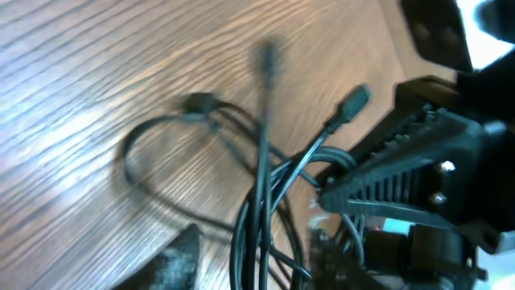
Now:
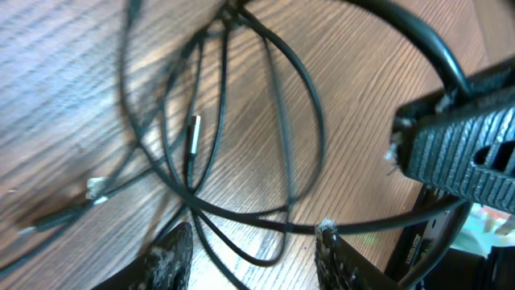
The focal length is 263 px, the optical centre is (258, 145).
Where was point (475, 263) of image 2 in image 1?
[398, 238]
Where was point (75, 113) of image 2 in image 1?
[91, 110]
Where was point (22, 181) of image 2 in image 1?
[50, 159]
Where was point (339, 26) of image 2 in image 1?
[289, 56]
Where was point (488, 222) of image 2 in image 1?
hidden
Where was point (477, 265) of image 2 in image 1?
[398, 239]
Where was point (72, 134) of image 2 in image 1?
[88, 126]
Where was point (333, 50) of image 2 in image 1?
[284, 74]
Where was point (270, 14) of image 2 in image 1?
[236, 44]
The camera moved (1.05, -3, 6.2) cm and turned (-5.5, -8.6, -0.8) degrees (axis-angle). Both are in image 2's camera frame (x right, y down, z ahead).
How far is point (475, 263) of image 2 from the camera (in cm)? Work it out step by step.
Same point in image 1: (398, 238)
Lens distortion: small
With the camera's turn undone = (398, 238) rotated by (5.5, 8.6, 0.8) degrees = (447, 220)
Disparity in y = 220 − 263 = -43 px
Pixels from centre = 220 − 145 = 75 px
Depth = (focal length × move down − pixels from centre × move ahead) / disparity = (263 × (-3) − 75 × 6.2) / (-43) = (-789 − 465) / (-43) = -1254 / (-43) = 29.2 cm
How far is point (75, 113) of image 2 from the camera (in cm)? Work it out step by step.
Same point in image 1: (91, 110)
Lens distortion: small
With the camera's turn undone = (91, 110) rotated by (5.5, 8.6, 0.8) degrees = (140, 86)
Disparity in x = 140 − 75 = 65 px
Pixels from centre = 140 − 258 = -118 px
Depth = (focal length × move right − pixels from centre × move ahead) / disparity = (263 × 1.05 − (-118) × 6.2) / 65 = (276.15 − (-731.6)) / 65 = 1007.75 / 65 = 15.5 cm
